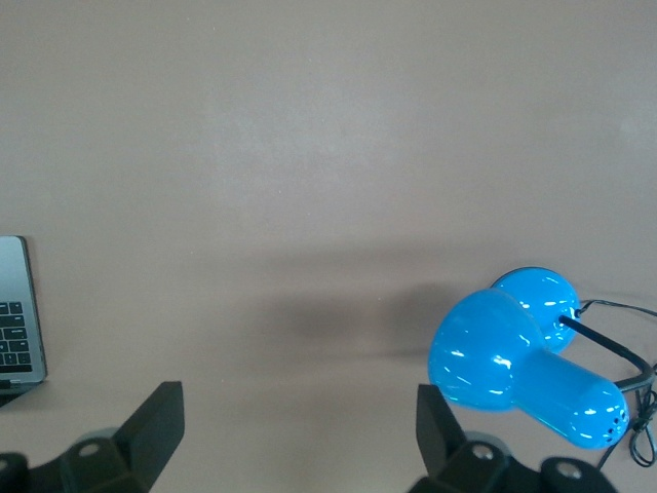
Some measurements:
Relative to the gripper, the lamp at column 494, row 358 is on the right.
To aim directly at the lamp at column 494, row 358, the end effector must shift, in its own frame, down.
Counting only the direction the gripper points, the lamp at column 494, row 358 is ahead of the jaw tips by 15.3cm.
